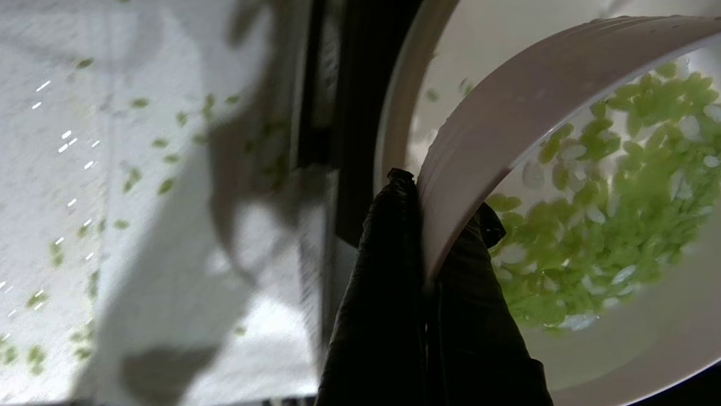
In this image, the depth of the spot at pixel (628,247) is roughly 15.6 cm.
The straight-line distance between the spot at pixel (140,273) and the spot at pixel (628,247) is 31.6 cm.
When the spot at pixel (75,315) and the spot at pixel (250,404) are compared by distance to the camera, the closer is the spot at pixel (75,315).
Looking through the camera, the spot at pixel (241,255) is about 35.9 cm away.
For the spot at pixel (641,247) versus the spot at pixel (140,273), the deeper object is the spot at pixel (140,273).
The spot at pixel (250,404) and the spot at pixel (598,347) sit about 32.7 cm from each other.
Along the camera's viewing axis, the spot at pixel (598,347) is 16.6 cm out.
